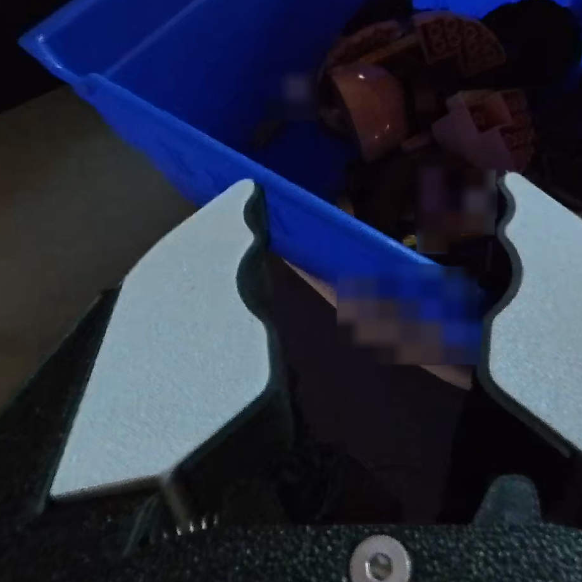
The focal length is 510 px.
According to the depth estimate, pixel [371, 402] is 21.0 cm from the camera.
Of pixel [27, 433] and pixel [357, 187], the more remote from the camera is pixel [357, 187].
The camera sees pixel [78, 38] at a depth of 18.6 cm.
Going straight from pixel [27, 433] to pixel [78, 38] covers 15.9 cm.
